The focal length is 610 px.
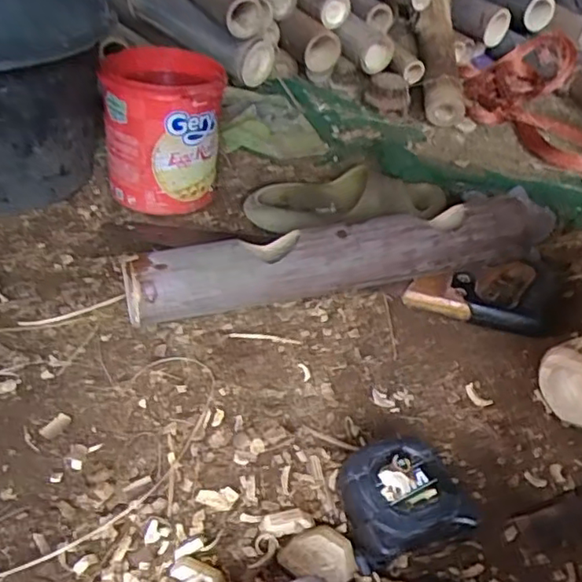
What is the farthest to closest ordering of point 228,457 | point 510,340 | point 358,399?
point 510,340 → point 358,399 → point 228,457

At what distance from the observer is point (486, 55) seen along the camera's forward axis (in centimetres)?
129.2

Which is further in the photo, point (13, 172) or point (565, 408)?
point (13, 172)

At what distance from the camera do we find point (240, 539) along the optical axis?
432 mm

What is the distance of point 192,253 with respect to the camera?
0.561m

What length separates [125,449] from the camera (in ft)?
1.589

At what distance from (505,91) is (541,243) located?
1.788 ft

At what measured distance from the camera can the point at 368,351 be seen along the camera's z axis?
1.935ft

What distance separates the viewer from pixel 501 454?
514 mm

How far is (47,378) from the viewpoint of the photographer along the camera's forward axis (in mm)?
528

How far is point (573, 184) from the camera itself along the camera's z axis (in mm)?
874

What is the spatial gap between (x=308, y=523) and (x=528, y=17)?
122.2cm

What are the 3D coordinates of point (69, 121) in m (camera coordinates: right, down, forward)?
(-0.242, -0.185, 0.668)

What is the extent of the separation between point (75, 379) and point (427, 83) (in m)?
0.780

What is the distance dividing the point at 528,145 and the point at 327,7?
0.405m

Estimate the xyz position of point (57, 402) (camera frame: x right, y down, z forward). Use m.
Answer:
(-0.194, 0.093, 0.508)

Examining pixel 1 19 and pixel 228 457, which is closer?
pixel 228 457

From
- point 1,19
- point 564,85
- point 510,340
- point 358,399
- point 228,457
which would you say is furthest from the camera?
point 564,85

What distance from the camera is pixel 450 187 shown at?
0.815 meters

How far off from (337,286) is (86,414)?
261mm

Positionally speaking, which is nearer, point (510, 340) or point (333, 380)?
point (333, 380)

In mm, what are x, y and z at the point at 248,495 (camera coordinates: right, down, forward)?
(-32, 154, 458)

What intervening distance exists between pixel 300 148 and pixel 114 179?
0.942 feet
